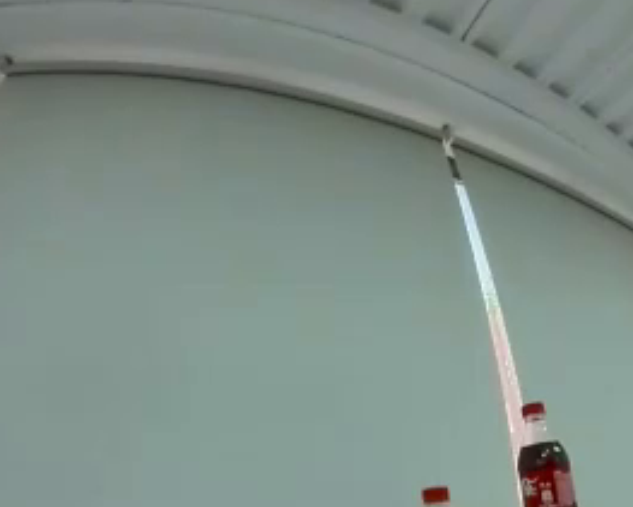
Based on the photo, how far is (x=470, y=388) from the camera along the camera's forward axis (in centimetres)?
86.2

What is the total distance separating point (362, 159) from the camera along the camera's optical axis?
4.242ft

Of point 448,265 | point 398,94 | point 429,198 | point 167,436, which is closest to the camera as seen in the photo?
point 167,436

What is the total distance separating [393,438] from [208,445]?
1.342 ft

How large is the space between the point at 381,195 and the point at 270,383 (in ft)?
2.376

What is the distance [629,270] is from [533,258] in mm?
903

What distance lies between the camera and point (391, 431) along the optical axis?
73.6cm

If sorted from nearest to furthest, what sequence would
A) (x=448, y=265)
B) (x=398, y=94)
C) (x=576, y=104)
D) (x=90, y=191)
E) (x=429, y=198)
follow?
1. (x=90, y=191)
2. (x=448, y=265)
3. (x=429, y=198)
4. (x=398, y=94)
5. (x=576, y=104)

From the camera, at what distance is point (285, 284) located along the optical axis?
2.961 ft

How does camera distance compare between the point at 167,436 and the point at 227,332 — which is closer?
the point at 167,436

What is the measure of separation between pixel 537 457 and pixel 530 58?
1912 millimetres

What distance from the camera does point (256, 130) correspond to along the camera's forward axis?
1.228 metres

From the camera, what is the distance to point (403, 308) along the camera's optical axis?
956mm

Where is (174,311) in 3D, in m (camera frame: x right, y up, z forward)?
(-0.314, -0.115, 0.788)

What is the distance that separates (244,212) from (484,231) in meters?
0.844

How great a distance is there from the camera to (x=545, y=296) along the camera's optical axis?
1188 mm

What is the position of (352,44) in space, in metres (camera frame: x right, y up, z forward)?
(0.113, 0.793, 1.370)

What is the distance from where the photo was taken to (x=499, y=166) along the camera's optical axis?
1609 mm

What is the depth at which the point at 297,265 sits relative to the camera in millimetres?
945

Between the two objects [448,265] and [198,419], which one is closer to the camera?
[198,419]

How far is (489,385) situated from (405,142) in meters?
0.987

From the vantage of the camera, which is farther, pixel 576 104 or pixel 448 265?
pixel 576 104

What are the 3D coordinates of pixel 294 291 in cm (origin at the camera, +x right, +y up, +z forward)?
(-5.4, -9.2, 89.6)
